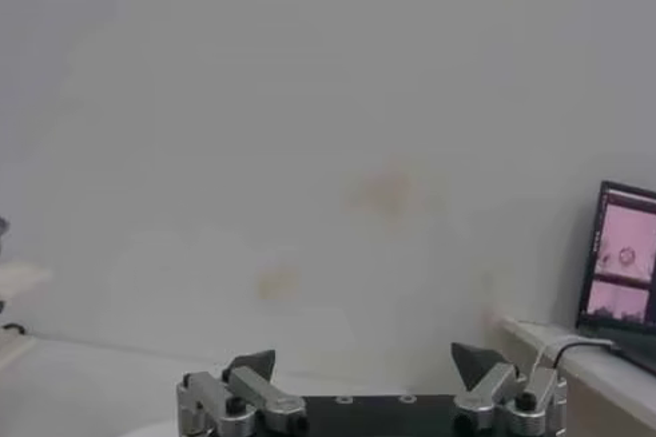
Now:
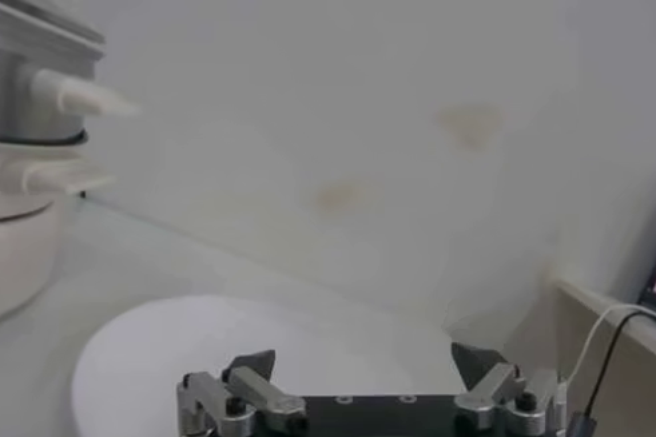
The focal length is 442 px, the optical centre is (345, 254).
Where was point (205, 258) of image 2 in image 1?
[153, 373]
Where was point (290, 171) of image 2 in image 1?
[224, 270]
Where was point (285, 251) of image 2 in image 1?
[234, 346]
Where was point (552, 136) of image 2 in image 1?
[462, 191]
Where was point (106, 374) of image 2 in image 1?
out of view
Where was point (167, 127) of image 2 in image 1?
[97, 251]
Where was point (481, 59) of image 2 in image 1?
[382, 135]
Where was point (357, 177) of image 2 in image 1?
[289, 262]
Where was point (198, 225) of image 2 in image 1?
[143, 338]
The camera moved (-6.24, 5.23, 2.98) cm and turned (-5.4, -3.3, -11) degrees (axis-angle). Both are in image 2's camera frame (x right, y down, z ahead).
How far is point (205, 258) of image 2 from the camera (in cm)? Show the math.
In image 1: (153, 373)
Lens distortion: small
With the camera's turn undone = (153, 373) rotated by (5.4, 3.3, 11) degrees = (171, 293)
Shift in y = 293 − 258 = 35 px
Pixels from centre = 293 − 254 = 39 px
Depth = (focal length × move down − pixels from centre × move ahead) / shift = (442 × 5.23 − 39 × 2.98) / 35 = (2311.66 − 116.22) / 35 = 2195.44 / 35 = 62.7 cm
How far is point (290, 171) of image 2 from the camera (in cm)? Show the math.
In image 1: (224, 270)
Lens distortion: small
With the camera's turn undone = (224, 270) rotated by (5.4, 3.3, 11) degrees = (254, 208)
Shift in y = 208 − 171 = 37 px
Pixels from centre = 208 − 254 = -46 px
Depth = (focal length × move down − pixels from centre × move ahead) / shift = (442 × 5.23 − (-46) × 2.98) / 37 = (2311.66 − (-137.08)) / 37 = 2448.74 / 37 = 66.2 cm
